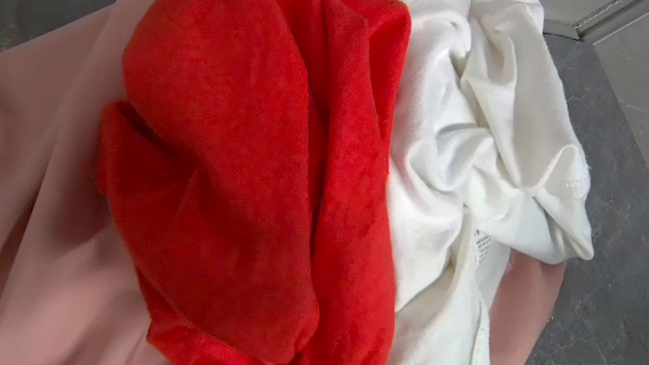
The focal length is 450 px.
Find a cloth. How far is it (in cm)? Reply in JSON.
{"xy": [247, 133], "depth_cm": 12.3}
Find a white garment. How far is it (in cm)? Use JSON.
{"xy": [490, 172], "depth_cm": 21.9}
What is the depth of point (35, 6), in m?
0.224
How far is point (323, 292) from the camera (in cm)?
15.0
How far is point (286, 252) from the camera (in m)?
0.125
